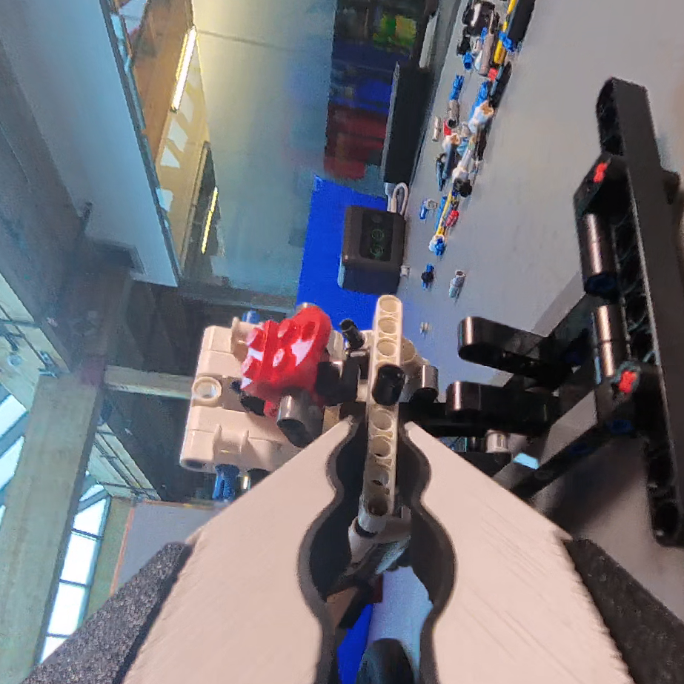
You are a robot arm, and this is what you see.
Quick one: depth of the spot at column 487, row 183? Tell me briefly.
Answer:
The spot at column 487, row 183 sits 0.305 metres from the camera.
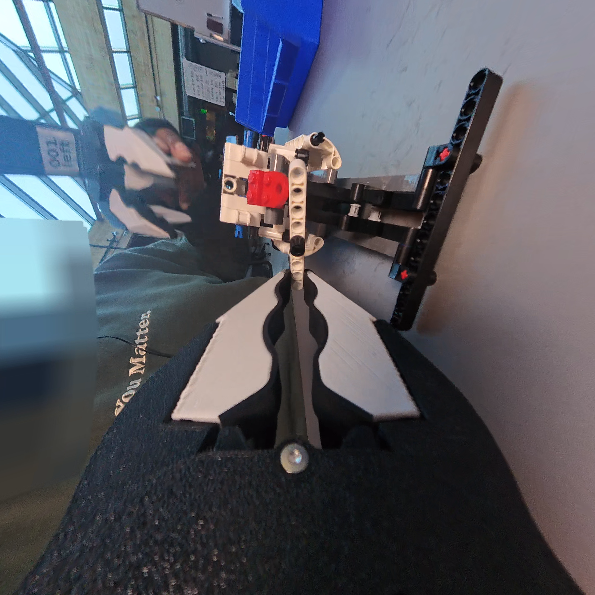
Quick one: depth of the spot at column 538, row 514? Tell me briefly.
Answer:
The spot at column 538, row 514 sits 0.071 metres from the camera.
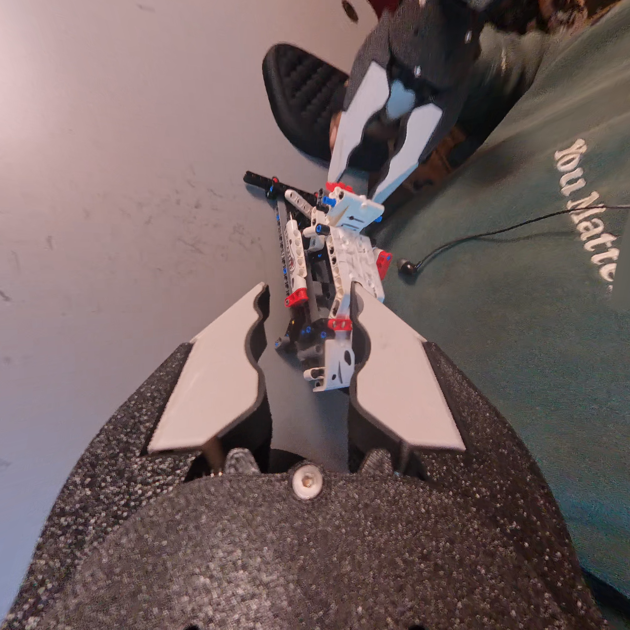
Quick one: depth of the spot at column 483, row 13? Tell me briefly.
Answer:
The spot at column 483, row 13 sits 0.191 metres from the camera.
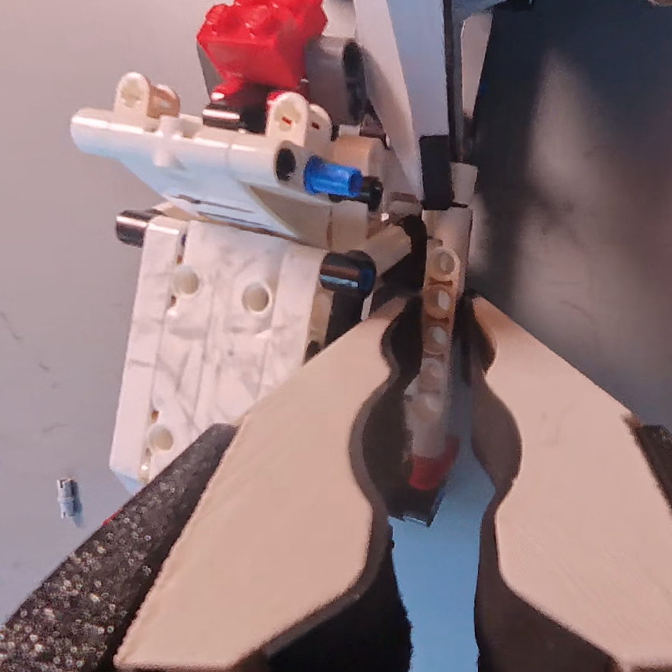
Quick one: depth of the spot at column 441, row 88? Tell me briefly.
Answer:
The spot at column 441, row 88 sits 0.116 metres from the camera.
